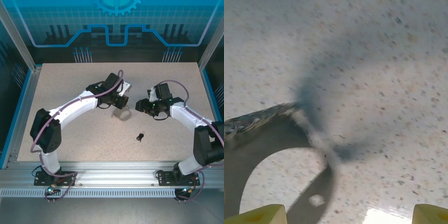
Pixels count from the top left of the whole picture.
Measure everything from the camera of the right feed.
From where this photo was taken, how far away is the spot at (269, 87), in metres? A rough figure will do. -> 0.28 metres
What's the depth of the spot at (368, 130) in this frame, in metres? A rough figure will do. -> 0.20 metres
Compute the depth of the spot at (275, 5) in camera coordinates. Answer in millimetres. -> 265 millimetres
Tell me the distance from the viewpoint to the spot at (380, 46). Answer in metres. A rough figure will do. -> 0.19 metres
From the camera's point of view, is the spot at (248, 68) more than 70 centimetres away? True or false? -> False
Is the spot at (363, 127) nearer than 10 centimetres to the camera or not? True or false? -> False
